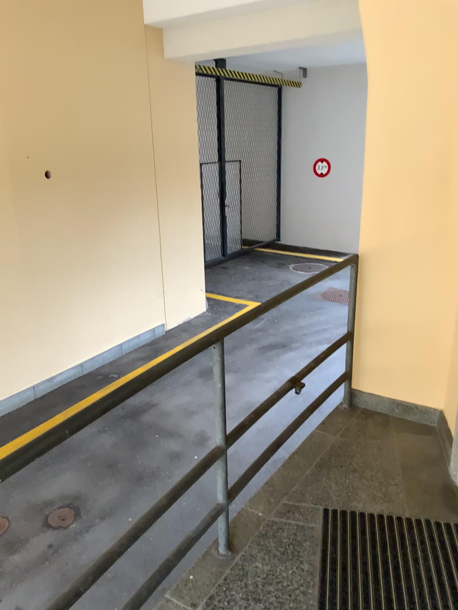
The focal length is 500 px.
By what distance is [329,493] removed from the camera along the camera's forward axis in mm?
2309

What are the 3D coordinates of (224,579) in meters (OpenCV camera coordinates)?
(-0.01, 1.03, 1.85)

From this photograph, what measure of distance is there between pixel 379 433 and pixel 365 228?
1131mm

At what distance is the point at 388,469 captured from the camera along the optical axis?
2457mm

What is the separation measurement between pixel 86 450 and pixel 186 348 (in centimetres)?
296

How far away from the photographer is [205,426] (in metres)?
4.54

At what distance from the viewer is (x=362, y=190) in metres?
2.72

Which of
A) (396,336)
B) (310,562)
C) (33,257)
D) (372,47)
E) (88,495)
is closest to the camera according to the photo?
(310,562)

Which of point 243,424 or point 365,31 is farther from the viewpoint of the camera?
point 365,31

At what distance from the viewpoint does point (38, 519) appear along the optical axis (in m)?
3.45

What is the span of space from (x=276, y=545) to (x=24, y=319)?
373 centimetres

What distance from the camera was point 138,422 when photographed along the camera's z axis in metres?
4.64

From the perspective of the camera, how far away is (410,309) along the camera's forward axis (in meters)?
2.77

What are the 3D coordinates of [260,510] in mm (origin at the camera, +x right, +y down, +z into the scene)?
(141, 935, 2229)

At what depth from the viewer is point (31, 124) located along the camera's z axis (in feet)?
15.3

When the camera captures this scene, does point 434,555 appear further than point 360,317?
No

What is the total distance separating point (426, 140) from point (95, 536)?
3047mm

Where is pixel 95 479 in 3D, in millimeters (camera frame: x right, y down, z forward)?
(-1011, 1379, 3852)

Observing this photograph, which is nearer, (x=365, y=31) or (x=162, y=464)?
(x=365, y=31)

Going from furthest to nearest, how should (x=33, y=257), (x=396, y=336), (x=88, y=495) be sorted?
(x=33, y=257), (x=88, y=495), (x=396, y=336)

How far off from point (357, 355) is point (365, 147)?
1190 mm

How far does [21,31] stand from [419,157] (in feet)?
12.2

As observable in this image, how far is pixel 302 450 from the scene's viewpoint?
2621 mm
